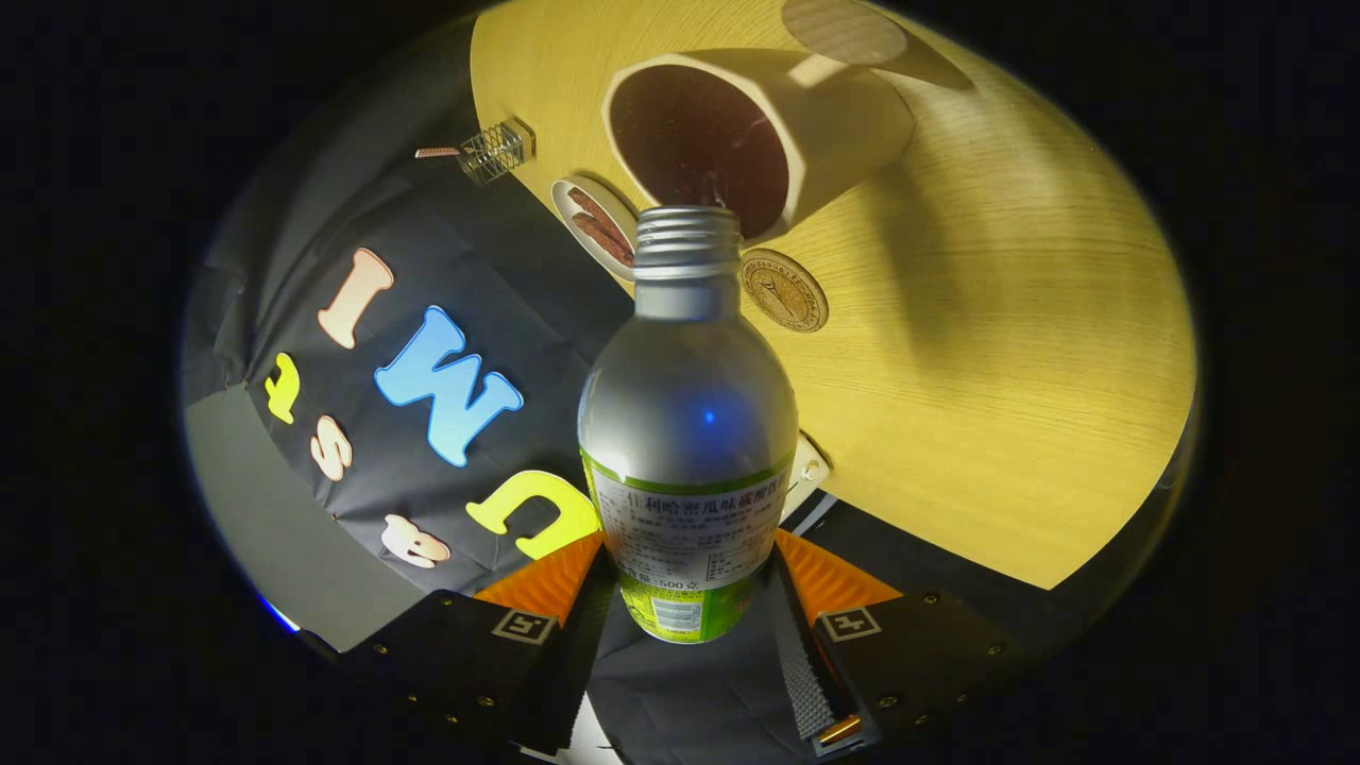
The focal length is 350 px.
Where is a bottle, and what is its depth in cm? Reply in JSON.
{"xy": [686, 418], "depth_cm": 7.7}
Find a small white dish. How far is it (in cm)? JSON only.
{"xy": [597, 192], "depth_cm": 33.5}
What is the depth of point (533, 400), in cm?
71.5
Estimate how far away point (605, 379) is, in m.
0.086
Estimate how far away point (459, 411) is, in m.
0.678
